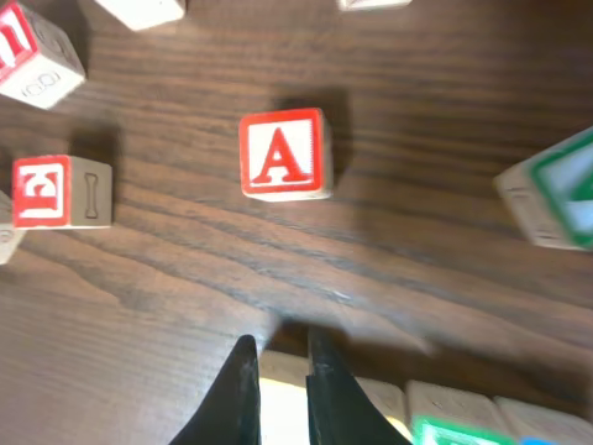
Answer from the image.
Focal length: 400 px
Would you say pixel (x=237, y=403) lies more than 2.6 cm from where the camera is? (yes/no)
Yes

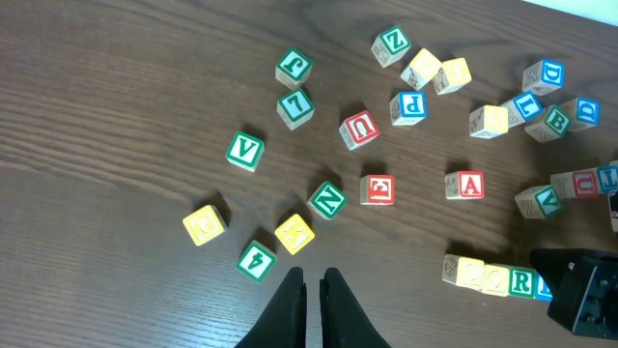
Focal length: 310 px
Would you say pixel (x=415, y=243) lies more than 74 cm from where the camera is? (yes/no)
No

